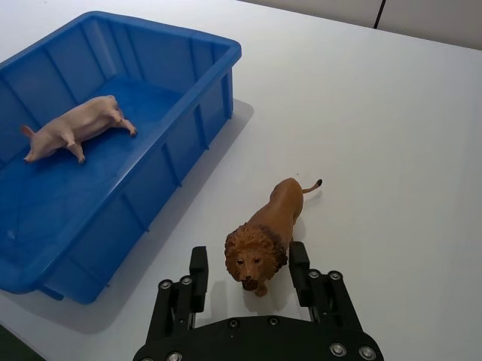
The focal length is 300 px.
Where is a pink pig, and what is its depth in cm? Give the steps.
Position in the image: (71, 130)
Edge pixels: (27, 154), (123, 116)
Span in pixels = sqrt((123 - 27)^2 + (154 - 116)^2) = 103 px
Actual span ≈ 9.0 cm
Distance from the camera = focal length * actual span / span in pixels = 300 * 9.0 / 103 = 26.2 cm
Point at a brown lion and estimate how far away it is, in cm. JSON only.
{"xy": [268, 226], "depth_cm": 16.9}
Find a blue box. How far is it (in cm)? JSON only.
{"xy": [170, 34], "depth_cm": 27.5}
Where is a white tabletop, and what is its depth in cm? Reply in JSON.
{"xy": [391, 112], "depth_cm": 30.5}
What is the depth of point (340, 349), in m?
0.099
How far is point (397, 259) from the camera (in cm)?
20.9
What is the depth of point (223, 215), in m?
0.237
